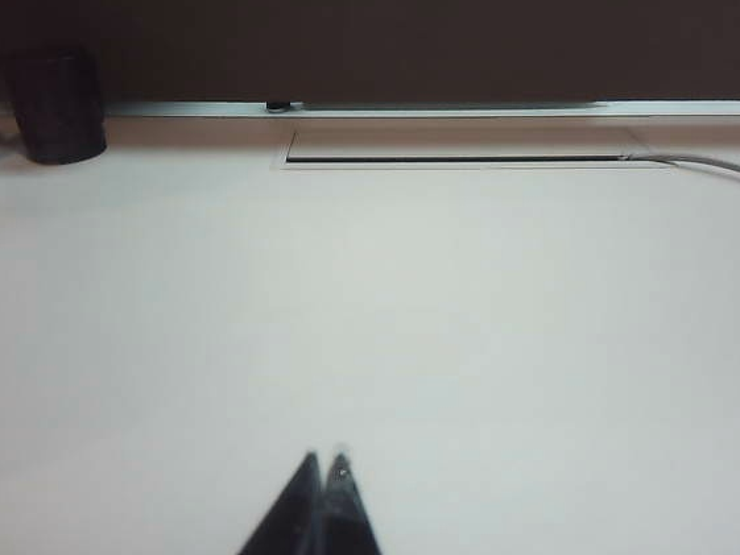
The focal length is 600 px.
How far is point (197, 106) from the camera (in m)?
0.67
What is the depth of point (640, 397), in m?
0.32
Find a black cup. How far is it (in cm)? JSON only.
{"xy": [53, 81], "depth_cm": 53.7}
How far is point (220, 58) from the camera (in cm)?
64.3
